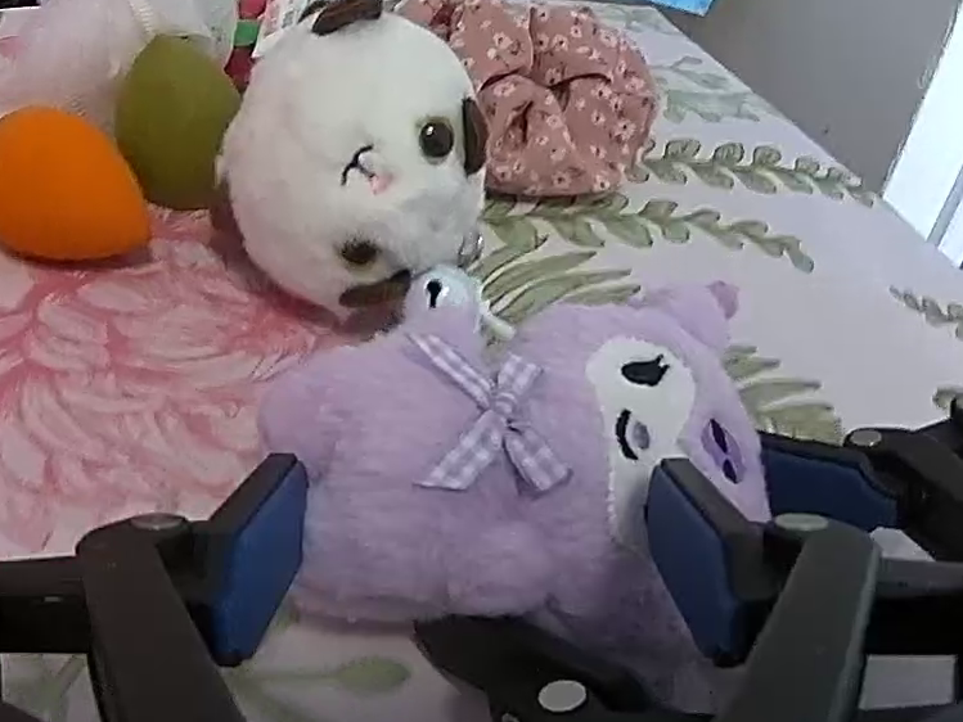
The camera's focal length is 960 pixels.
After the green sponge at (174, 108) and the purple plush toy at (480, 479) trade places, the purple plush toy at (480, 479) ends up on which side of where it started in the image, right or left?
left
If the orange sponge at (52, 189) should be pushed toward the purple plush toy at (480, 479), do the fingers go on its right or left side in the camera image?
left
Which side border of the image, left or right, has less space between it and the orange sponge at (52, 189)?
left
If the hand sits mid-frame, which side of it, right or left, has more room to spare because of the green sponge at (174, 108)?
right
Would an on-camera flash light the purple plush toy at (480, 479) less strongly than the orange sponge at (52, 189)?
no
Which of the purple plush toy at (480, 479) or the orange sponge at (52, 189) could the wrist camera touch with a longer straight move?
the orange sponge
